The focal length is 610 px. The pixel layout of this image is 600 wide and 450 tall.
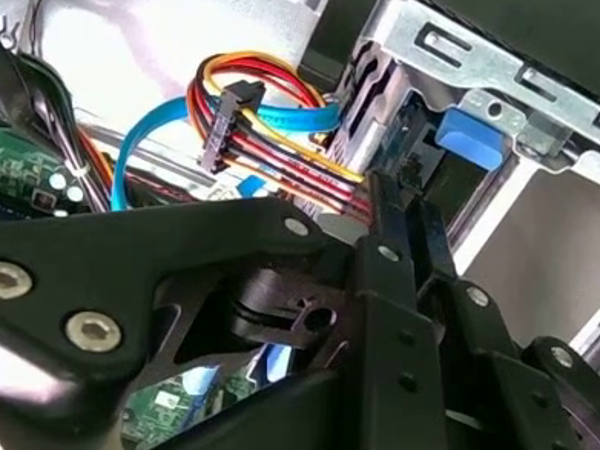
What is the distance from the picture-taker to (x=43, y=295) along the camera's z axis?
0.242 ft

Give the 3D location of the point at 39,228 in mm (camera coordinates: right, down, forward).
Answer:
(-34, 1, 84)

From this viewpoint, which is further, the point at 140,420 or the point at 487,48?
the point at 140,420

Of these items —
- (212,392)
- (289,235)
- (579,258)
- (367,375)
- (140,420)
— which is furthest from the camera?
(140,420)

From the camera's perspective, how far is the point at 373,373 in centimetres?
8.0

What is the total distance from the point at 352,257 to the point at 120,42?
0.222 meters

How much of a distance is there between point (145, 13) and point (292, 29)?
6.8cm

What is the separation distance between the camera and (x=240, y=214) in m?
0.109

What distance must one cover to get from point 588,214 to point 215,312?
0.163m

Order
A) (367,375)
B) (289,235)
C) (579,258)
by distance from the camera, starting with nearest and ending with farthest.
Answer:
(367,375) < (289,235) < (579,258)

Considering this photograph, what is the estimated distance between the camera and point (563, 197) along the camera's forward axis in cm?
23.9

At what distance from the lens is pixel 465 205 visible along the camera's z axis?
163 millimetres

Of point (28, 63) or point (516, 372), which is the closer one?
point (516, 372)

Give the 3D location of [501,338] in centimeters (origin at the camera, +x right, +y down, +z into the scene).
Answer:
(3.8, 2.1, 11.0)

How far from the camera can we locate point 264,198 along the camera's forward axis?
0.383 ft

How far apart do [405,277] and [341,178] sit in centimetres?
4.6

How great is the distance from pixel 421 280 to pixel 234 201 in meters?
0.044

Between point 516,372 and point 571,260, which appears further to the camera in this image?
point 571,260

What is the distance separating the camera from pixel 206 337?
0.358ft

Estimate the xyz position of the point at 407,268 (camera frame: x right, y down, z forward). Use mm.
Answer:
(21, 9, 119)

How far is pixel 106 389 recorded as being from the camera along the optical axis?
6.9 cm

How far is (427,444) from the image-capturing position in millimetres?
72

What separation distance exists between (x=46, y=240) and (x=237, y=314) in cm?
3.8
